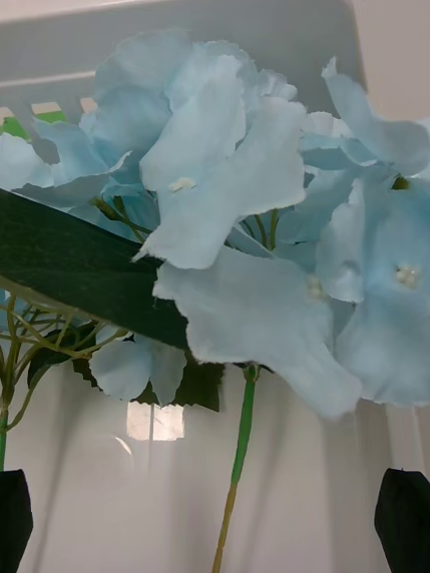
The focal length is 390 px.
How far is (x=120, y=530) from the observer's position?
0.616 feet

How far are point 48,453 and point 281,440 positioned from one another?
0.396ft

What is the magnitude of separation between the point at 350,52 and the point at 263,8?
0.135 feet

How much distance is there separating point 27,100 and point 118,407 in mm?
156

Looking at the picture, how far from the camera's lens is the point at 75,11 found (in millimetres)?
146

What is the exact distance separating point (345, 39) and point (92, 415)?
0.688ft

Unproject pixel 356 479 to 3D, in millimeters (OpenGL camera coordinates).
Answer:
(67, -92, -187)

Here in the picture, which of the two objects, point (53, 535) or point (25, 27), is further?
point (53, 535)

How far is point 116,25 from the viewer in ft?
0.493

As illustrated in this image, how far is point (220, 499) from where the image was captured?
0.616 feet

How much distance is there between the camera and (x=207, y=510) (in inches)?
7.36

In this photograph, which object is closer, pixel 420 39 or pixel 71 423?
pixel 71 423

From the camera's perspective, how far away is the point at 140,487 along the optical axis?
0.633ft

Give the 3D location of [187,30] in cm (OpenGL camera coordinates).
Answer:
(-1.0, 10.0, -15.1)

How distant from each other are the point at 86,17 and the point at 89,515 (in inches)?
8.71

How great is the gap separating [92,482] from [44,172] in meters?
0.151

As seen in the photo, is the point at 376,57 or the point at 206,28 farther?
the point at 376,57

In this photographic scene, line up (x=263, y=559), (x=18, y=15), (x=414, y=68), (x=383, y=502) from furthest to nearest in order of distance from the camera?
(x=414, y=68), (x=263, y=559), (x=18, y=15), (x=383, y=502)

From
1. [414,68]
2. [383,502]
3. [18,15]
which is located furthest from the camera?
[414,68]

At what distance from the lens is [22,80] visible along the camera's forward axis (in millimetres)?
165

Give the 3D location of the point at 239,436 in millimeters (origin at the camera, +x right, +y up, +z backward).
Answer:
(12, -75, -197)

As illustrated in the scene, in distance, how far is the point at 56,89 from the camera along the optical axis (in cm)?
17.1

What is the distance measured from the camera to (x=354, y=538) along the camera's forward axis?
0.180m
